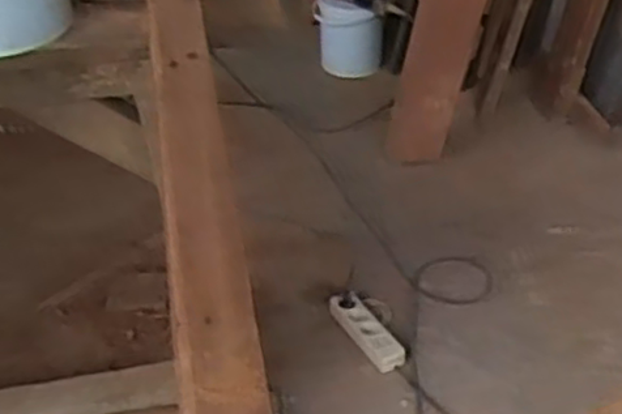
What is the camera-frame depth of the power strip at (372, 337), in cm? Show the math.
Opposite edges: (339, 293), (398, 369)
Actual size parallel to the image plane ≈ 19.3 cm
Size in the image = √((398 − 339)² + (369 − 293)²) = 96 px
Focal length ≈ 850 px
Distance = focal length × actual size ÷ size in the image = 850 × 19.3 ÷ 96 = 170.9 cm
